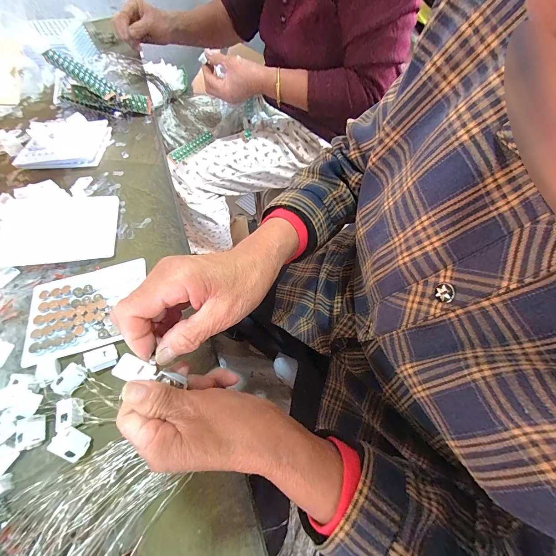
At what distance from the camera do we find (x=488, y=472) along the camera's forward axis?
0.152 meters

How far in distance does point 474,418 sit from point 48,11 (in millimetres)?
2019

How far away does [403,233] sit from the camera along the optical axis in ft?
0.692

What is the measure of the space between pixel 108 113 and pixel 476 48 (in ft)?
1.838

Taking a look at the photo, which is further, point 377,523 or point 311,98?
point 311,98

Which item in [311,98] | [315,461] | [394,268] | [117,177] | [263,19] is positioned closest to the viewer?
[315,461]

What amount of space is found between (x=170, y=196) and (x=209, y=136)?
0.304 meters

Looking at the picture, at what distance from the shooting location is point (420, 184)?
195 mm

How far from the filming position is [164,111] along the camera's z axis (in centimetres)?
62.4

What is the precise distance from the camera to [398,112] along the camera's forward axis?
208mm

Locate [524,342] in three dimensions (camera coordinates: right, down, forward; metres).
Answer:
(0.149, 0.039, 0.161)

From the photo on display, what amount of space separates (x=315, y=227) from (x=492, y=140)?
0.160m

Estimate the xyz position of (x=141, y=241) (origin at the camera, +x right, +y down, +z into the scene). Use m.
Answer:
(-0.181, -0.048, 0.350)

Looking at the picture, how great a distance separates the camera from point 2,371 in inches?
10.80

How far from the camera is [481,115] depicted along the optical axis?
0.162 m

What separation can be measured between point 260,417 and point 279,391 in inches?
30.87

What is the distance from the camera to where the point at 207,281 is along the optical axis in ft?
0.631

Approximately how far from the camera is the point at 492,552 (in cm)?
17.5

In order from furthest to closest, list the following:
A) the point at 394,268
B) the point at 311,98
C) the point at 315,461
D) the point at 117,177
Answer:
the point at 311,98 → the point at 117,177 → the point at 394,268 → the point at 315,461

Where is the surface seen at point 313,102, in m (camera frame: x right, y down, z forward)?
(0.068, -0.338, 0.509)

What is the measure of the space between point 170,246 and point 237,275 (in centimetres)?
17.5
